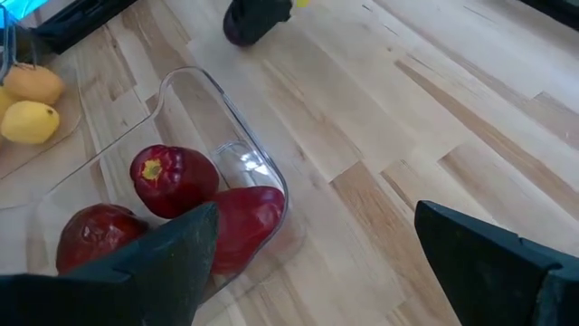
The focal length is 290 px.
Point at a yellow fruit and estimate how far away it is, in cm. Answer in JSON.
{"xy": [31, 121], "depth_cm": 38.7}
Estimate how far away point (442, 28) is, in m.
0.317
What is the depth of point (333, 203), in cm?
27.7
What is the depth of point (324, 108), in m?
0.319
